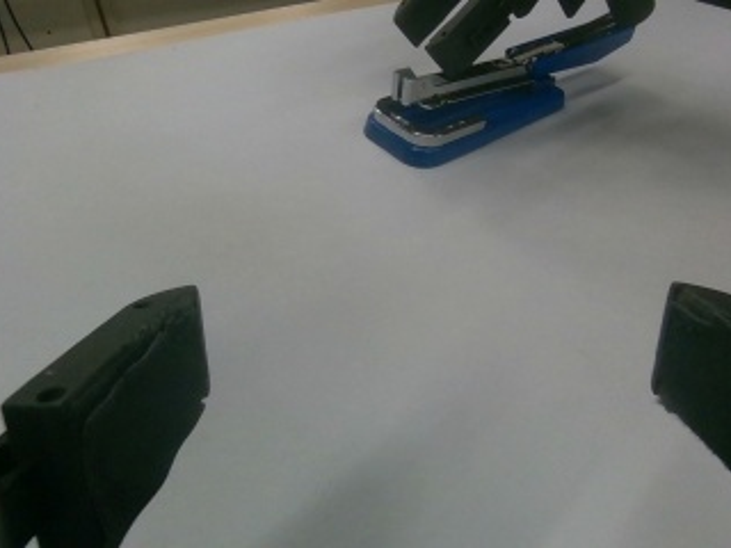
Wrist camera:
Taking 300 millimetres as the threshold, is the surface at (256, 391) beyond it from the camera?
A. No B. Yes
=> A. No
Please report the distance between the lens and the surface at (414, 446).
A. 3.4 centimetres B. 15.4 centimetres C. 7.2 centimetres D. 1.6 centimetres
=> B. 15.4 centimetres
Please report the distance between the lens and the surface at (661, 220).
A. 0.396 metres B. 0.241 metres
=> B. 0.241 metres
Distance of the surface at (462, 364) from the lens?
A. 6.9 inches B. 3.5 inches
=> A. 6.9 inches
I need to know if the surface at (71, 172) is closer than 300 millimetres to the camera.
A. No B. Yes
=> B. Yes
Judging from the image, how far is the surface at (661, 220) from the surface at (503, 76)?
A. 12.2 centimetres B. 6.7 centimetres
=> A. 12.2 centimetres
